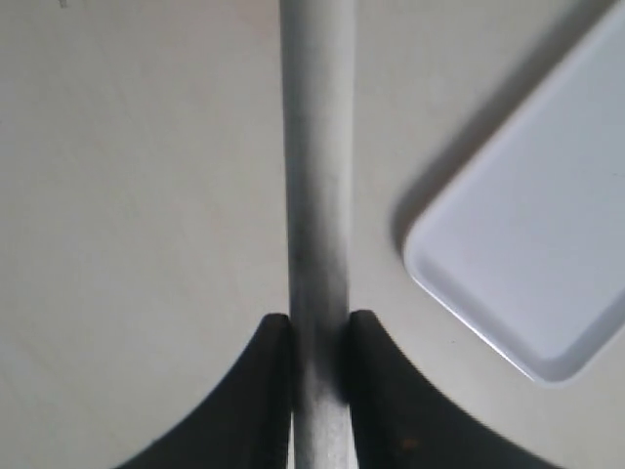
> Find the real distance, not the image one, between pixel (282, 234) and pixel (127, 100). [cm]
Straight line: 11.1 cm.
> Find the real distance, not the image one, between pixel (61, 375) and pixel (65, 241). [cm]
Straight line: 8.1 cm.
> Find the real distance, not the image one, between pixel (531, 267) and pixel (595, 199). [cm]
Straight line: 6.3 cm.
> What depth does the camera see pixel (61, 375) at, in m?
Looks like 0.278 m.
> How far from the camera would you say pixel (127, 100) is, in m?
Looks like 0.246 m.
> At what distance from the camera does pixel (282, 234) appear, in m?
Close to 0.286 m.
